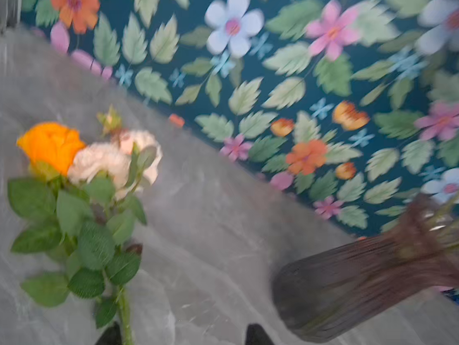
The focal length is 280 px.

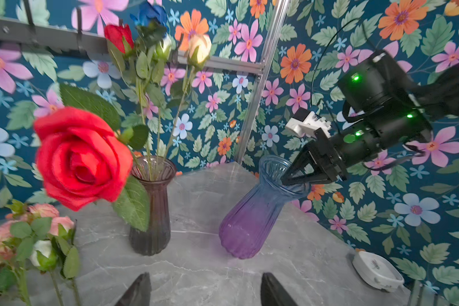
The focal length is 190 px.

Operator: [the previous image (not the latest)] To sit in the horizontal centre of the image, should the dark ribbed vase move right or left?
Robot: left
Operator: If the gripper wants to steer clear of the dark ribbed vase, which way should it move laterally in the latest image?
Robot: right
